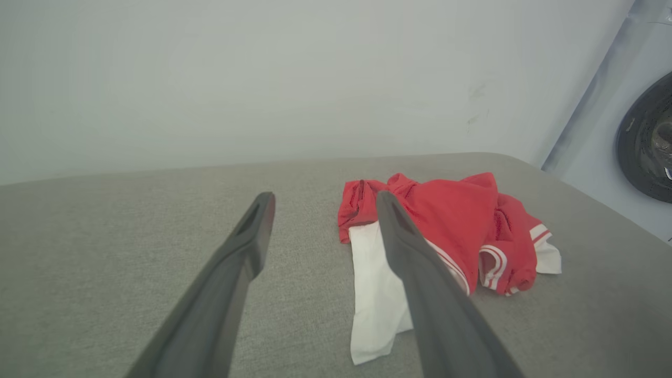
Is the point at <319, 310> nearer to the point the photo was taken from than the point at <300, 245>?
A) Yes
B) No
A
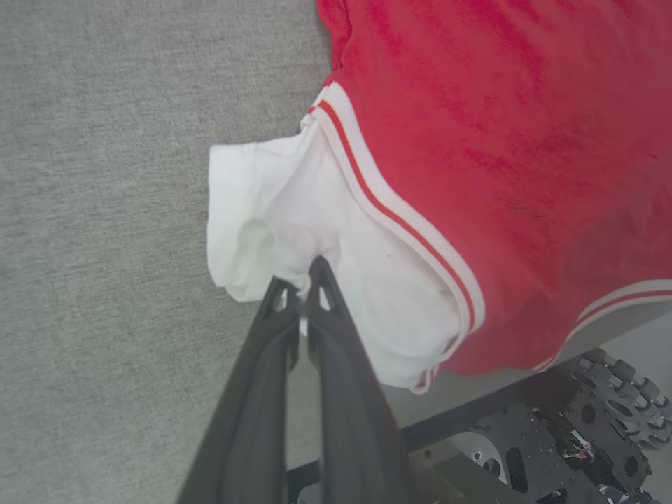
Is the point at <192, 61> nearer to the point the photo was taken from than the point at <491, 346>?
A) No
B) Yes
B
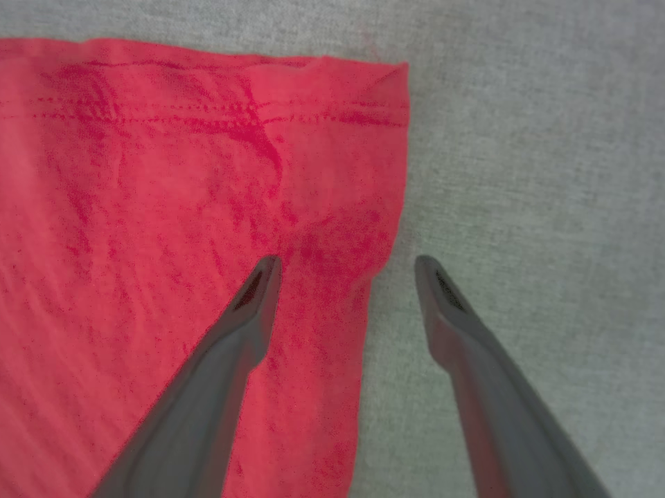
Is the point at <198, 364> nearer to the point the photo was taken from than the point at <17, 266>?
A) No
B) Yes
B
